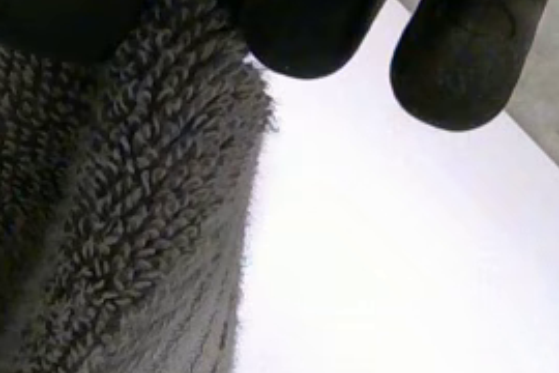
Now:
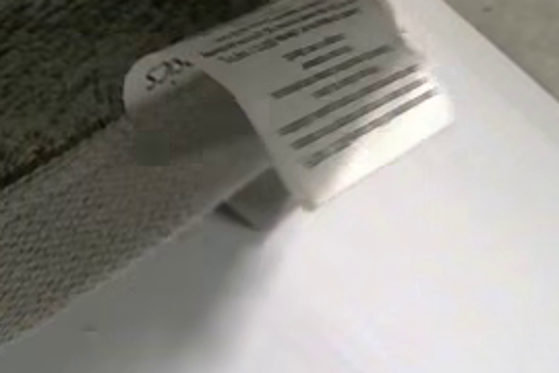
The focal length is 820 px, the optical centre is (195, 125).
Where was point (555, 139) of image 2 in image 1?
[511, 216]
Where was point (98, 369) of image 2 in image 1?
out of view
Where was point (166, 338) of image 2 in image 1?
out of view
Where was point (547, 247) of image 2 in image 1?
out of view
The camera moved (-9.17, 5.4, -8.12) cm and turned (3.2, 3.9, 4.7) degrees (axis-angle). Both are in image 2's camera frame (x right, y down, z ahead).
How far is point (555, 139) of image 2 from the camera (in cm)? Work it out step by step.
Match in image 1: (511, 216)
Lens distortion: small
Without the rotation = (511, 216) rotated by (-3.2, -3.9, -4.7) degrees = (458, 236)
Disparity in x = 458 - 555 = -97 px
Pixels from centre = 458 - 195 = 263 px
Depth = (focal length · move right - pixels from centre · move ahead) / disparity = (820 · (-9.17) - 263 · (-8.12)) / (-97) = (-7519.4 - (-2135.56)) / (-97) = -5383.84 / (-97) = 55.5 cm
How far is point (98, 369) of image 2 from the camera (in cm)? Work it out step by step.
Match in image 1: out of view, so can't triangulate
Depth by eye ≈ 15.6 cm
